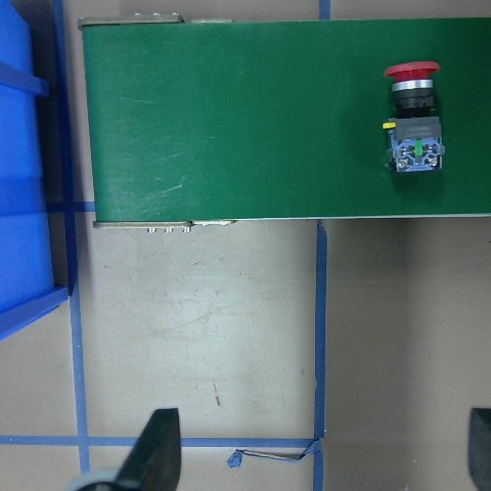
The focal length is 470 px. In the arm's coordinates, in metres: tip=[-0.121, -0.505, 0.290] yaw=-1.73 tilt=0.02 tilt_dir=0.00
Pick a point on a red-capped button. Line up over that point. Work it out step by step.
Red-capped button: at (417, 71)
Spot straight below the gripper: (308, 278)
Offset right in the picture ≈ 0.081 m
Offset up in the picture ≈ 0.168 m
Picture right, in the arm's axes = (cos(yaw), sin(yaw)) = (cos(-1.73), sin(-1.73)) = (-0.159, -0.987)
Picture up, in the arm's axes = (-sin(yaw), cos(yaw)) = (0.987, -0.159)
Move = offset right × picture right + offset up × picture up = 0.081 × (-0.159, -0.987) + 0.168 × (0.987, -0.159) = (0.153, -0.107) m
Target = tip + move = (-0.121, -0.505) + (0.153, -0.107) = (0.032, -0.612) m
Distance to move = √(0.153² + (-0.107)²) = 0.187 m
Lined up already (within 0.02 m)? 0.187 ≥ 0.02, so no
